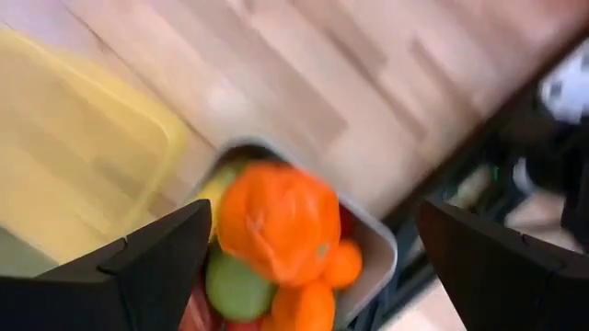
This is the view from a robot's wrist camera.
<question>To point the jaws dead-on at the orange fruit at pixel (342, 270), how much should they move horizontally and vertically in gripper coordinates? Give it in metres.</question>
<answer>0.022 metres right, then 0.079 metres down</answer>
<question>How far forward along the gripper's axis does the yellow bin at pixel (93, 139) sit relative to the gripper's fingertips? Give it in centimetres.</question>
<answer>About 14.6 centimetres</answer>
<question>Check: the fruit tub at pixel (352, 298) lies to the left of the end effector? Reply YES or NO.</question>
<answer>NO</answer>
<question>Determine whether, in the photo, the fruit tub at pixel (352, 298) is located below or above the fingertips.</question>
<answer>Below</answer>
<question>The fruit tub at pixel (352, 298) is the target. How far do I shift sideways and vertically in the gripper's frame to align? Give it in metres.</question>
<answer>0.031 metres right, then 0.106 metres down</answer>
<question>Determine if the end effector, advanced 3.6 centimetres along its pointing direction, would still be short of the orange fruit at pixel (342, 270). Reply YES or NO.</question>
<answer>YES</answer>
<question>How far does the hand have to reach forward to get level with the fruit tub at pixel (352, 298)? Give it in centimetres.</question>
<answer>About 6.7 centimetres</answer>
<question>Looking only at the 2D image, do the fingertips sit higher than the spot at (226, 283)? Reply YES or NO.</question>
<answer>YES</answer>
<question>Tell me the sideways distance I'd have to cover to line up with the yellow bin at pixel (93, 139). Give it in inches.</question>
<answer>7.0 inches left</answer>
